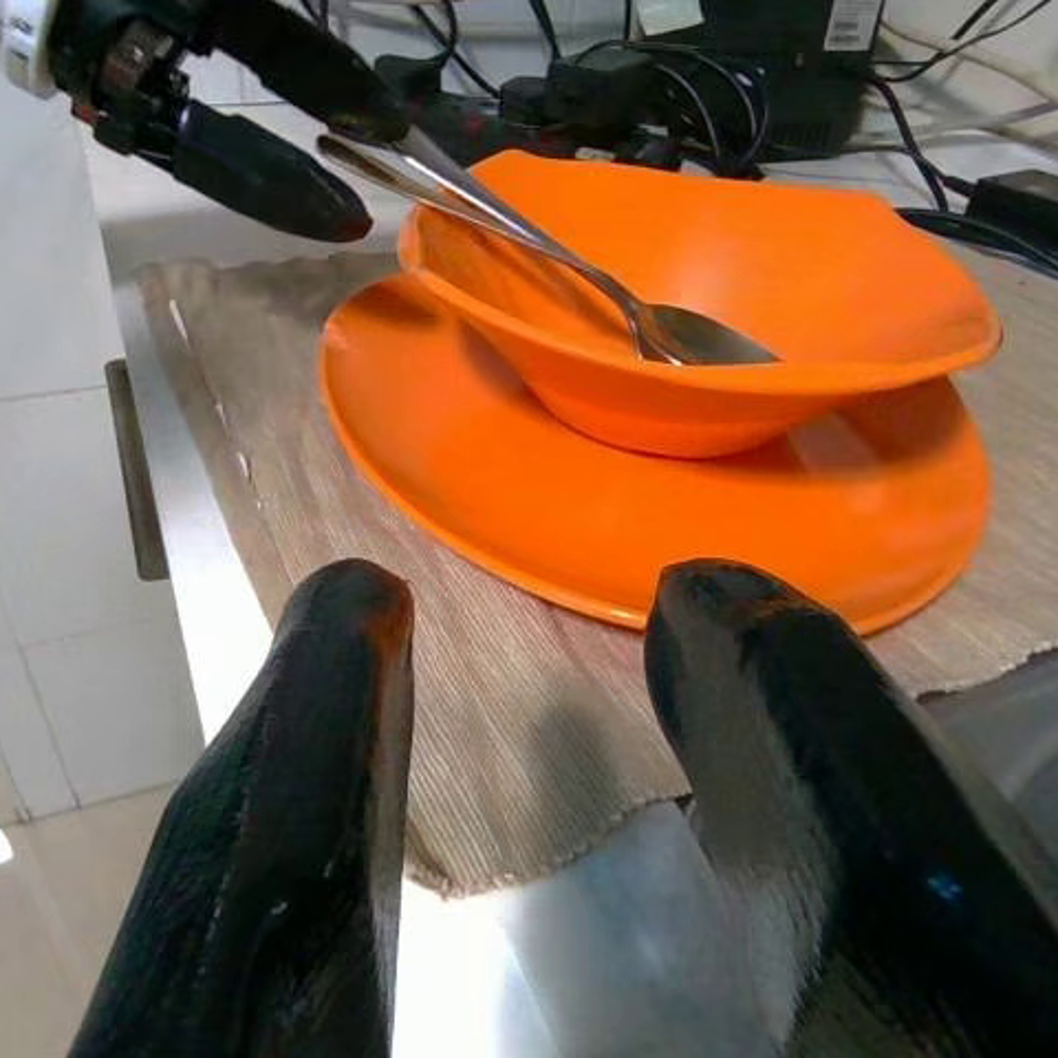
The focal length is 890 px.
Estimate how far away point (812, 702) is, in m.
0.069
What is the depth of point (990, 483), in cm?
27.5
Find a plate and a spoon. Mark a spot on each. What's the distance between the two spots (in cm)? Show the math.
Plate: pixel (862, 508), depth ≈ 25.8 cm
Spoon: pixel (677, 336), depth ≈ 29.0 cm
Offset across the image ≈ 7.4 cm
Depth offset = 29.0 - 25.8 = 3.2 cm
Distance = sqrt(offset across the image^2 + depth offset^2) = sqrt(7.4^2 + 3.2^2) = 8.1 cm
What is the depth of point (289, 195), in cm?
27.9
